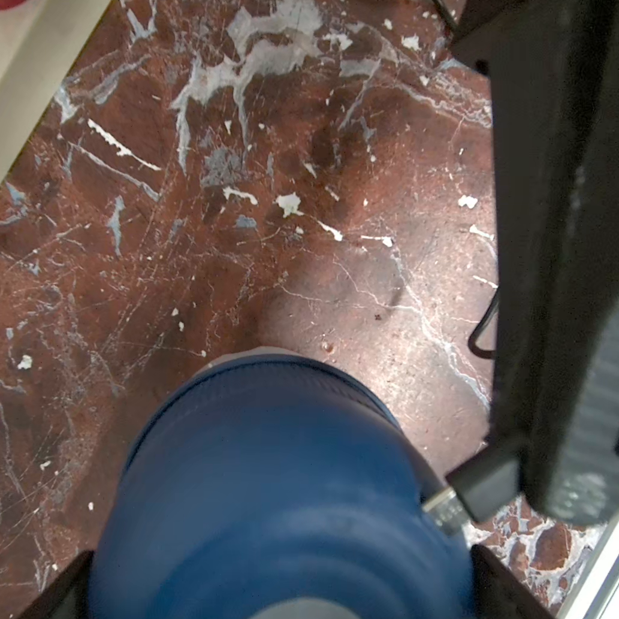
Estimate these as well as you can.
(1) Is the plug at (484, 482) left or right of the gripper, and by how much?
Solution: right: 37 millimetres
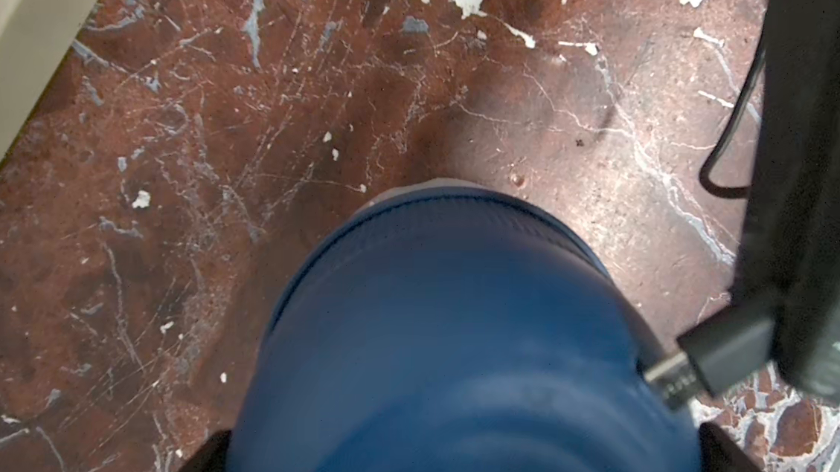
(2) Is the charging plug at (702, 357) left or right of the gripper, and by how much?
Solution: right: 35 millimetres
